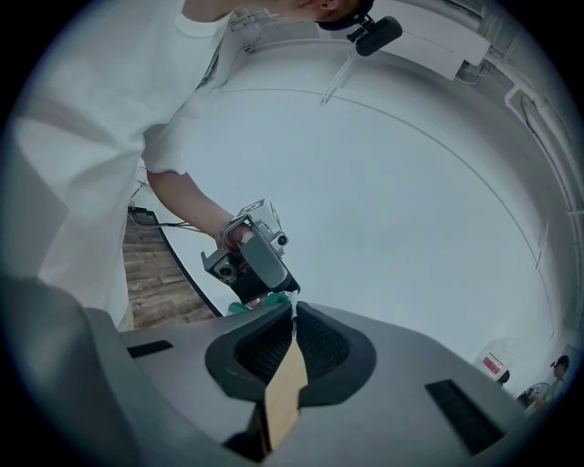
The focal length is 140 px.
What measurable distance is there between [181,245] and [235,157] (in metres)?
1.092

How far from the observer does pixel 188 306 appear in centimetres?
96.1

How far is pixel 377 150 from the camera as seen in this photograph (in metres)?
0.715

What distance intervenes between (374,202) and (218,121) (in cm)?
177.4

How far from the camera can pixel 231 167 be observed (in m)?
1.059

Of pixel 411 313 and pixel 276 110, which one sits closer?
pixel 411 313

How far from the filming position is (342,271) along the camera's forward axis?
76.1 centimetres

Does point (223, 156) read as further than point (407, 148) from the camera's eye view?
Yes

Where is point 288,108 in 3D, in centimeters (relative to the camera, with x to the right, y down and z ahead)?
(-4.9, -104.4, 91.7)

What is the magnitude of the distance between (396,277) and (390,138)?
0.880 metres

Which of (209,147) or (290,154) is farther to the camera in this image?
(209,147)

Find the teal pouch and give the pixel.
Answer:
[276, 298]

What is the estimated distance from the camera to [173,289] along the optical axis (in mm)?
998

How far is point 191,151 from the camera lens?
131.2 centimetres

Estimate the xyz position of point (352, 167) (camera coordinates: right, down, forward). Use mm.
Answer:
(357, -410, 764)

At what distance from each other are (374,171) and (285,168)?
1.907 ft

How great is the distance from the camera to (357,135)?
0.754m

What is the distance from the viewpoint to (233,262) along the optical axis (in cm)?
20.9
